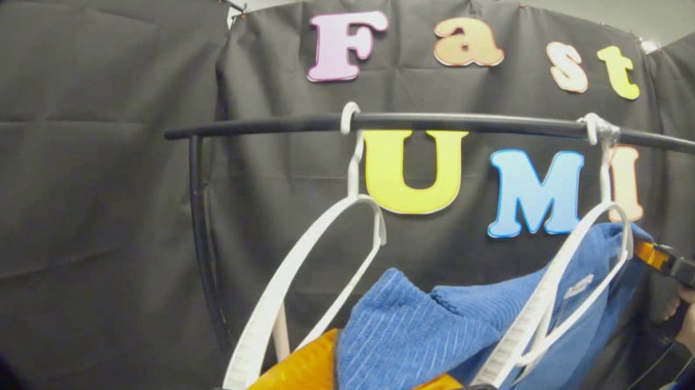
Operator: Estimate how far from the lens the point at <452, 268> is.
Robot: I'd say 0.773 metres.
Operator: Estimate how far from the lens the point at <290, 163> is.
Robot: I'd say 0.878 metres.
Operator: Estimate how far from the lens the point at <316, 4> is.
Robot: I'd say 0.922 metres.
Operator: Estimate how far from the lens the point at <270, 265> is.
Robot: I'd say 0.854 metres.
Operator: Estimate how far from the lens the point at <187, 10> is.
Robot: I'd say 0.772 metres.
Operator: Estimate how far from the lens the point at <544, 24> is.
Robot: I'd say 0.691 metres.
